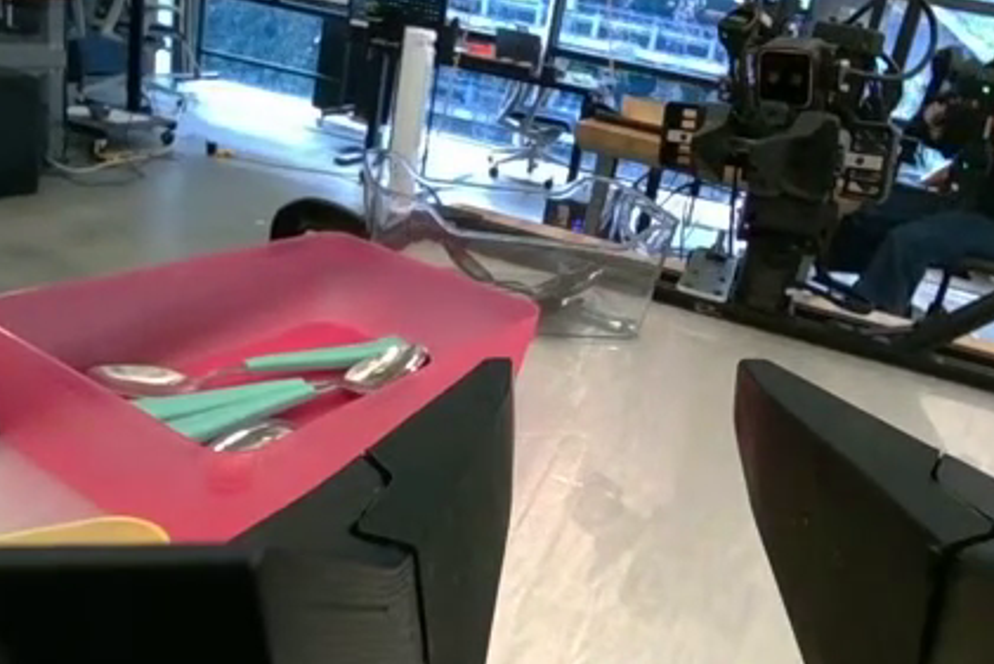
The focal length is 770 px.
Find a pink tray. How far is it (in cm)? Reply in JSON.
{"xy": [319, 289], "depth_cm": 55.7}
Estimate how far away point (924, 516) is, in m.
0.063
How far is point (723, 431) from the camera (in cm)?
53.1
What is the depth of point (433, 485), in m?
0.068
